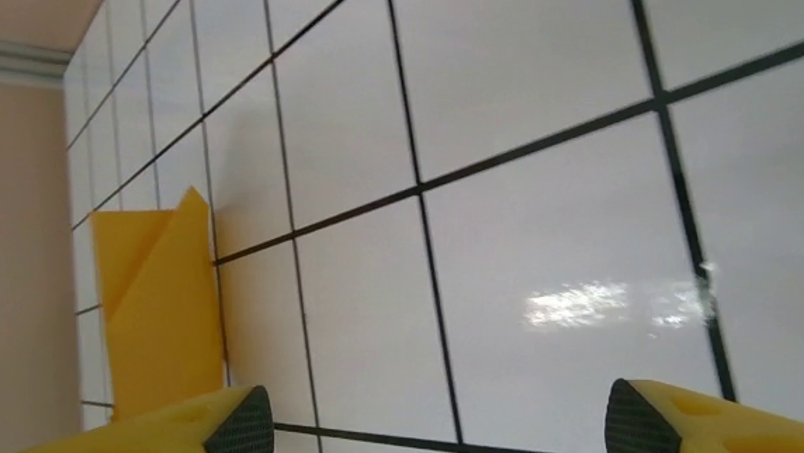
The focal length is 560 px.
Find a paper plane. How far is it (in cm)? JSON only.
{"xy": [153, 307], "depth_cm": 31.2}
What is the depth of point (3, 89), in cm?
68.4
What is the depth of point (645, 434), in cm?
7.7
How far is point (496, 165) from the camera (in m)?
0.19
